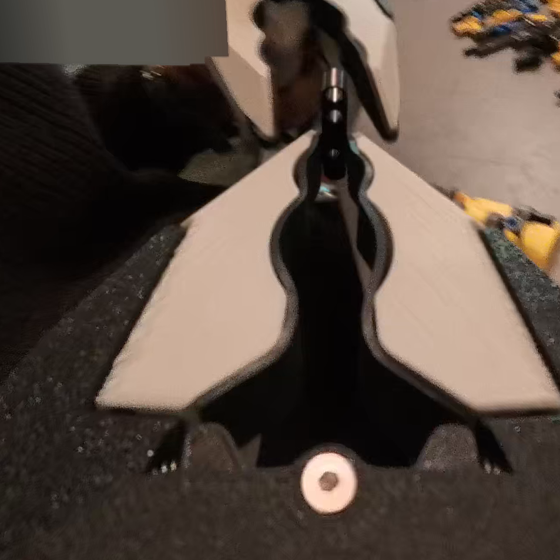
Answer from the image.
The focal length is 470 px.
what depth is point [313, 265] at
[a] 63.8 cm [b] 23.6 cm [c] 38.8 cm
b
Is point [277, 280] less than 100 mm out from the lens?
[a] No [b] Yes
b
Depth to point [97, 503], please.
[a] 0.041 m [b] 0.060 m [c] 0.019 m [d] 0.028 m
b
